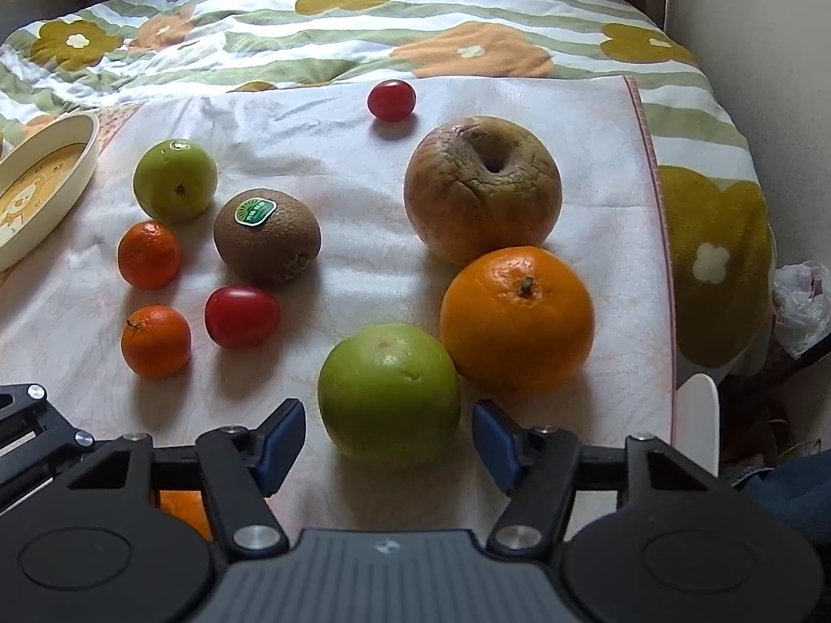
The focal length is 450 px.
Relative to the cloth near 57,314, which way is the green apple near 388,387 in the photo: right or left?
=> right
Can you tell me if the green apple near 388,387 is narrow enough for a gripper that opens to 10 cm? (Y/N)
=> Y
Against the small red fruit near 243,317, is the green apple near 388,387 positioned right or left in this shot?
=> right
Which way, closer to the camera or farther from it, must the green apple near 388,387 be carried to arrive at the cloth near 57,314?
=> farther
